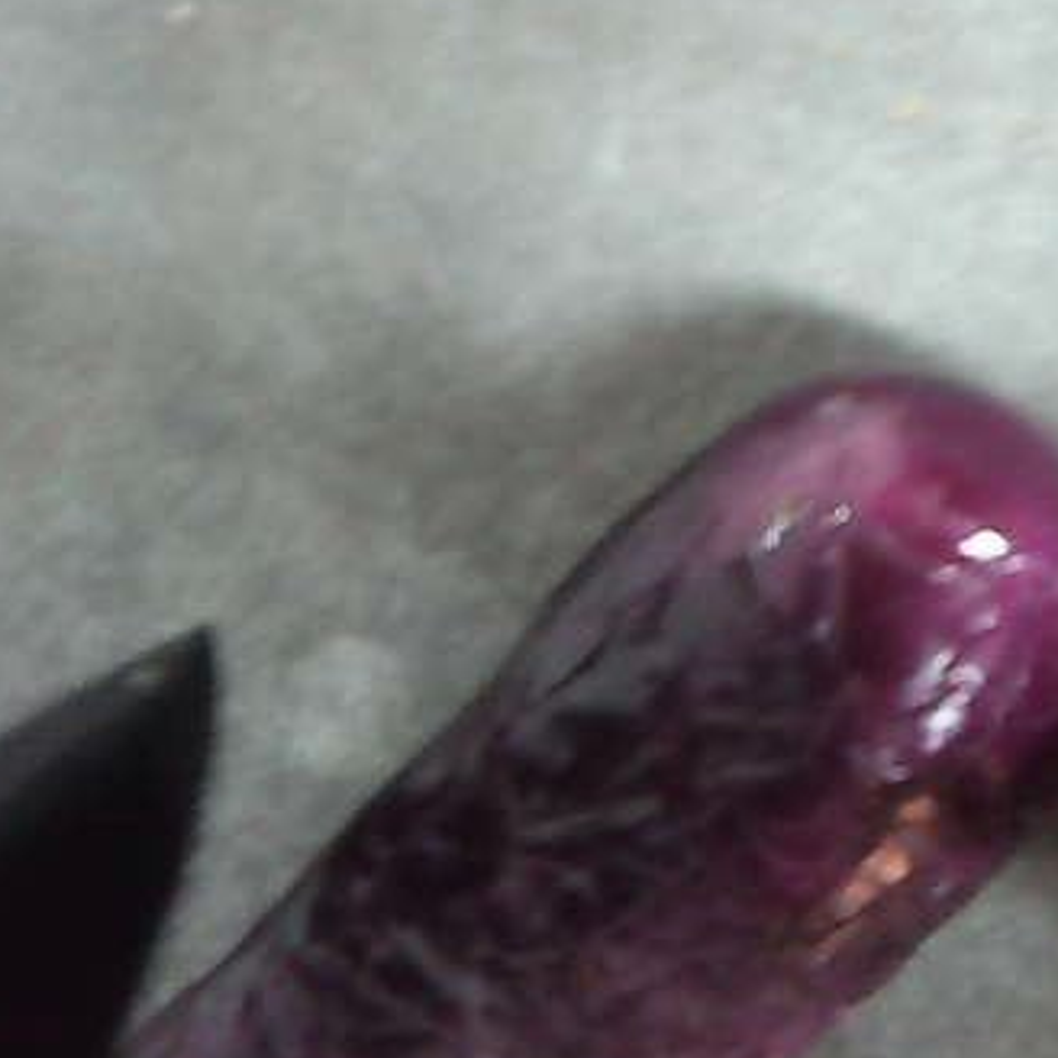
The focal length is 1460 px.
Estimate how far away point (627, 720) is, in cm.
11.4
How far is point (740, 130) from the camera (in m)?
0.15
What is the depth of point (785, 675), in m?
0.11
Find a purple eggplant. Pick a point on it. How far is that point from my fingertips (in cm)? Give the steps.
Where the fingertips would meet: pixel (652, 669), depth ≈ 13.3 cm
Purple eggplant: pixel (782, 724), depth ≈ 10.9 cm
Forward = object depth − fingertip depth = 10.9 − 13.3 = -2.4 cm
Right of the fingertips ≈ 1.0 cm
Down from the fingertips ≈ -0.1 cm
Distance = √(forward² + right² + down²) = √((-2.4)² + 1.0² + (-0.1)²) = 2.6 cm
